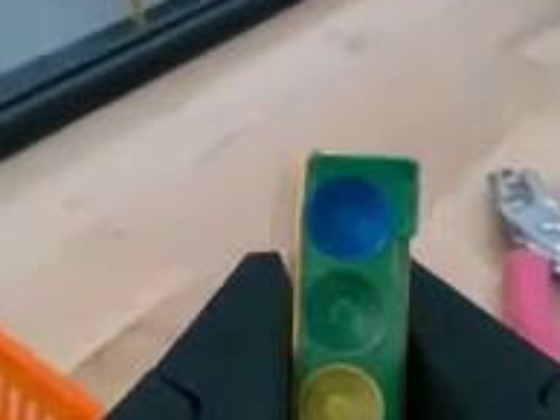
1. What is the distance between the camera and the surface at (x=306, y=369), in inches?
3.3
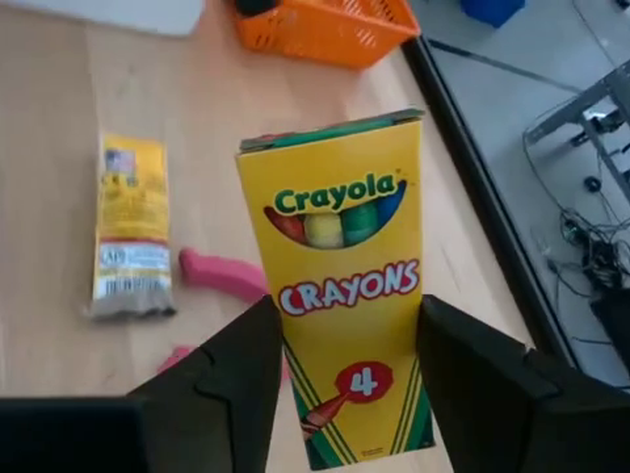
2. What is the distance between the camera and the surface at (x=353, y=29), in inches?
12.9
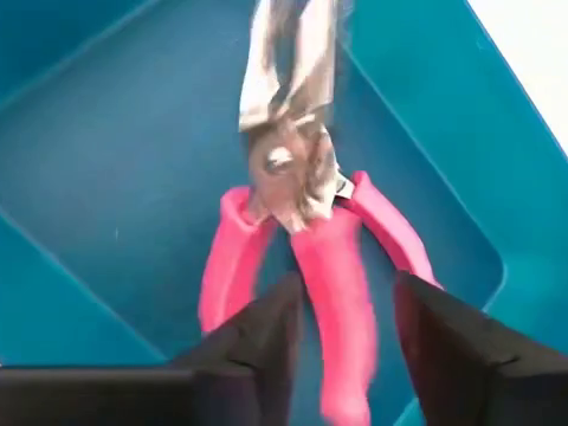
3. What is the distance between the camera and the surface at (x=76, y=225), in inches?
6.4
